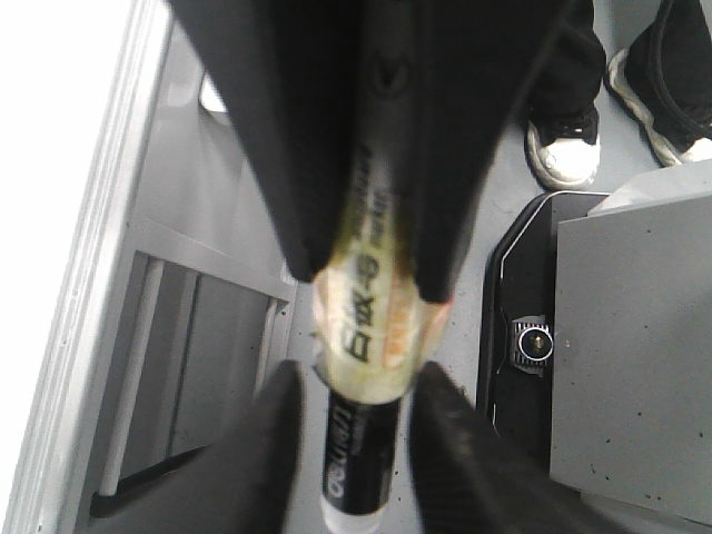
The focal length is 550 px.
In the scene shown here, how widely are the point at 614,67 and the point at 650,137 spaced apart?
15.0 cm

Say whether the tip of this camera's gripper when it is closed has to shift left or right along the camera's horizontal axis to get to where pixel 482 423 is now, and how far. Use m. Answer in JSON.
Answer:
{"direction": "right", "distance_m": 0.020}

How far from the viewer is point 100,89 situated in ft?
0.76

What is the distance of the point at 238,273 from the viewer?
477 millimetres

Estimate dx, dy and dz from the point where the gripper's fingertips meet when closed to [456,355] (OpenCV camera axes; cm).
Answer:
(18.1, 16.7, 87.7)

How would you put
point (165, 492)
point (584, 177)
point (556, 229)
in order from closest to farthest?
point (165, 492) → point (556, 229) → point (584, 177)

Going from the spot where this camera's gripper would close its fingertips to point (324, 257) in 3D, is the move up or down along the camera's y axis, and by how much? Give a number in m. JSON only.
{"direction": "up", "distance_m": 0.031}

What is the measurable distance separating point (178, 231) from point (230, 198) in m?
0.10

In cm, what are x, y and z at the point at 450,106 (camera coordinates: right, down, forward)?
(1.1, -1.6, 6.2)

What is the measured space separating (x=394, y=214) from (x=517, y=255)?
0.86 meters

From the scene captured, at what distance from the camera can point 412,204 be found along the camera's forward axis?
0.09 m

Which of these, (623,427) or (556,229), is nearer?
(623,427)

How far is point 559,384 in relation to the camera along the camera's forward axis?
0.77 m

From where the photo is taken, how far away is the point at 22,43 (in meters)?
0.21

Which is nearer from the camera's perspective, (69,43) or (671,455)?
(69,43)

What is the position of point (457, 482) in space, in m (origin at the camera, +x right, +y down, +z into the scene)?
(0.014, 0.032, 0.075)

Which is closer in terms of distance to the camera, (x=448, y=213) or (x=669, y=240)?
(x=448, y=213)

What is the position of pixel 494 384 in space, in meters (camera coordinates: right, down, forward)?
(0.224, 0.227, 0.896)

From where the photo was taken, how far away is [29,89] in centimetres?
21.4

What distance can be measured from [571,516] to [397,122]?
5.6 centimetres

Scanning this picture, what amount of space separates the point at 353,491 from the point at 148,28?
21.7 cm

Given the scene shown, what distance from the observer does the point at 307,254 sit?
0.09 meters

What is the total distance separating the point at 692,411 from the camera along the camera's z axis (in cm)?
51.5

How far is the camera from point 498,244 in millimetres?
1005

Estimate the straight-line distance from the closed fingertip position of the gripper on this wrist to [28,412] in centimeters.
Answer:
15.8

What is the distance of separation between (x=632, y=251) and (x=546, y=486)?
25.21 inches

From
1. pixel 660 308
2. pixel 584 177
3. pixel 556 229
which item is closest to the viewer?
pixel 660 308
